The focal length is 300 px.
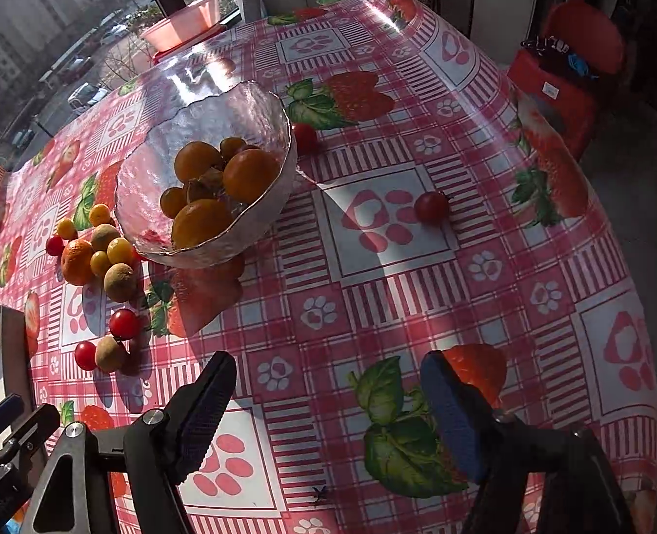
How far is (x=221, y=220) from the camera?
16.2 cm

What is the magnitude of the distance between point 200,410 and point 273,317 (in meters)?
0.087

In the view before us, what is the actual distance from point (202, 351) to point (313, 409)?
74 mm

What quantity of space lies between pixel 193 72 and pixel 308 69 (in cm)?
16.1

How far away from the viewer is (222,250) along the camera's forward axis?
14.5cm

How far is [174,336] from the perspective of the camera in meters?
0.168

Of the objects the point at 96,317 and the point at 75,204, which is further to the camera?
the point at 75,204

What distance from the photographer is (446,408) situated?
8.3cm

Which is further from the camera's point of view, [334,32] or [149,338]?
[334,32]

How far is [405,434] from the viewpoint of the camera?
12.9 cm

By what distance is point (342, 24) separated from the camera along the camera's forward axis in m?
0.275

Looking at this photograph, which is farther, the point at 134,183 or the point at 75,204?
the point at 75,204

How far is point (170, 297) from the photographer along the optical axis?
179mm

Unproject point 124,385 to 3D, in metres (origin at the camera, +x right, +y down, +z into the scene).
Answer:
(-0.142, 0.081, 0.160)

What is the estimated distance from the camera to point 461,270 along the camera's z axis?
0.155m

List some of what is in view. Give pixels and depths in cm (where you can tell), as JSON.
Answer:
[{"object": "lone red tomato", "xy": [431, 207], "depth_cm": 15.7}, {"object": "glass bowl", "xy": [256, 219]}, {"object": "red stool", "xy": [574, 67]}]

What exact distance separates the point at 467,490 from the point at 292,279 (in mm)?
154

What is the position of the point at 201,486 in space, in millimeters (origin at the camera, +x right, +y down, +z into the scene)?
(-75, 129, 130)
